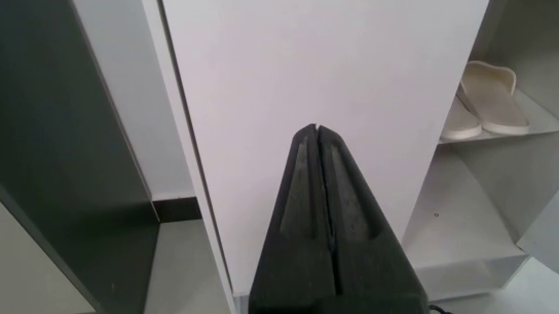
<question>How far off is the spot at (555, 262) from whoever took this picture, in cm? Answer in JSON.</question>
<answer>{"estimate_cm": 49.9}</answer>
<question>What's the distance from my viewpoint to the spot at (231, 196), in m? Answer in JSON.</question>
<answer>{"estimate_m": 0.362}</answer>
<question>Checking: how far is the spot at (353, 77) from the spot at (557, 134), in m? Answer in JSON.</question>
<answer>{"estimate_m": 0.377}</answer>
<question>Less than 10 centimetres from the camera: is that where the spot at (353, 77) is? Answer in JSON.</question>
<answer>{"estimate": false}</answer>
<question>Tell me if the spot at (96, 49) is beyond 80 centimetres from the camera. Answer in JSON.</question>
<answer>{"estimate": false}</answer>
